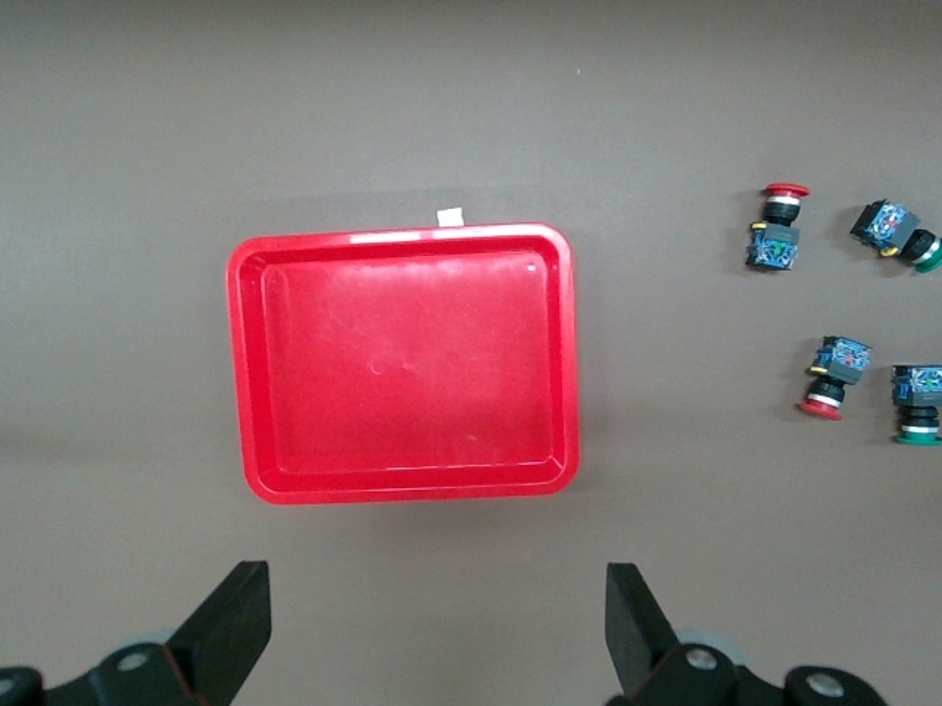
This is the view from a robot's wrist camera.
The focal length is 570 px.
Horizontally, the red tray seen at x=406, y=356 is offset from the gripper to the left.
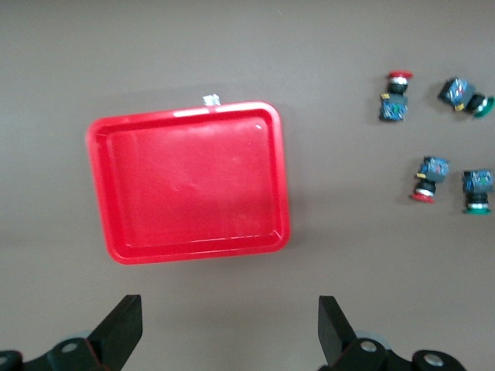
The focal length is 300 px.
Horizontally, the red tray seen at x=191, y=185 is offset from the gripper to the left.
